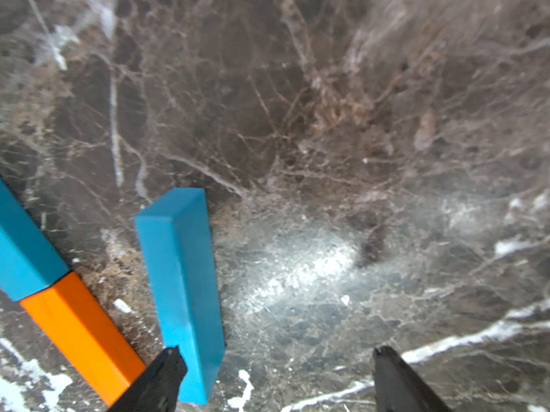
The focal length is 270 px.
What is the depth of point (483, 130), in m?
0.092
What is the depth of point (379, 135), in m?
0.098
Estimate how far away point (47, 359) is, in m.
0.184
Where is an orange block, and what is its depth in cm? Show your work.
Position in the image: (63, 308)
Endpoints: (64, 354), (108, 316)
Span in the image = √((108 - 64)² + (354 - 316)²) = 58 px
True span ≈ 3.1 cm
Depth = focal length · true span / span in the image = 270 · 3.1 / 58 = 14.4 cm
